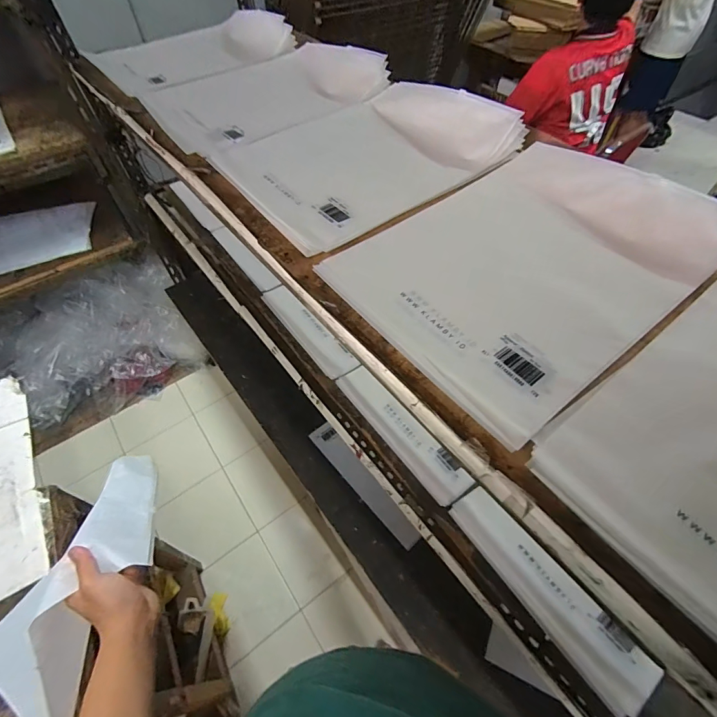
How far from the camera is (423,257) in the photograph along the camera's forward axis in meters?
0.482

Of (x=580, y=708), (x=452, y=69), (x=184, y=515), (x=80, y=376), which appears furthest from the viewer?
(x=452, y=69)

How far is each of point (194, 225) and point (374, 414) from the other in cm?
77.4

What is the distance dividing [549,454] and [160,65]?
3.468ft

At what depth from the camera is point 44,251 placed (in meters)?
1.249

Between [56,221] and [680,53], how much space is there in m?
2.906

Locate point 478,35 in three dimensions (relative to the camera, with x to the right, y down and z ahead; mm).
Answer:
(590, -1593, 1920)

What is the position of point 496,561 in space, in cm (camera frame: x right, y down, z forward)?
(20.9, 30.7, 58.7)

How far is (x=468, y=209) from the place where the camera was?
0.532m

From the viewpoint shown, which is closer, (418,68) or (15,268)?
(15,268)

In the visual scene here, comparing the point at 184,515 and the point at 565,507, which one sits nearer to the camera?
the point at 565,507

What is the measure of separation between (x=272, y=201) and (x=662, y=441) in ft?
1.751

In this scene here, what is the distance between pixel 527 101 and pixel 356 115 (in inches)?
43.65

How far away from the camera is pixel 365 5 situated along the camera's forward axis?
143.5 cm

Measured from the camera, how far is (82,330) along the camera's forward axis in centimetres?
163.9

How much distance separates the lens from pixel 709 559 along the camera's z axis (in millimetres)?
282

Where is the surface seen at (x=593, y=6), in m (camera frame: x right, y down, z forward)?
(0.798, -1.194, 1.321)

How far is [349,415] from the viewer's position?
29.06 inches

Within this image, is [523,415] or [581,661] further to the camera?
[581,661]

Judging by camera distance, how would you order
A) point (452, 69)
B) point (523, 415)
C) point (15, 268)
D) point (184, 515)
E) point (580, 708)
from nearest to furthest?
point (523, 415)
point (580, 708)
point (15, 268)
point (184, 515)
point (452, 69)

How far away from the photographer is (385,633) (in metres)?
1.186

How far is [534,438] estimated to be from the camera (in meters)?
0.339

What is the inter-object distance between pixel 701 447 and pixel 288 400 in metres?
0.942
